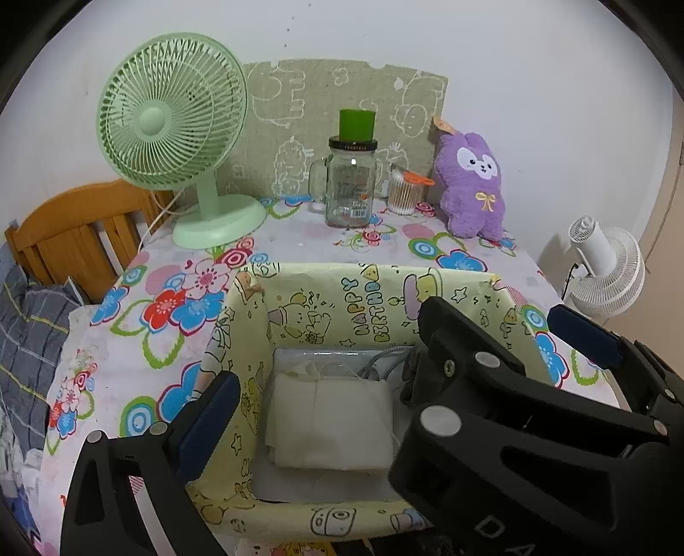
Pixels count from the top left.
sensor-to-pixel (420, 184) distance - 0.398 m
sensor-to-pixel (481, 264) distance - 0.369 m
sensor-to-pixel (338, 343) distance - 0.219 m
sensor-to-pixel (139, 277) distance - 0.305 m
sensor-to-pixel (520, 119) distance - 0.381 m
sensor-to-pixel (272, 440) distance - 0.156 m
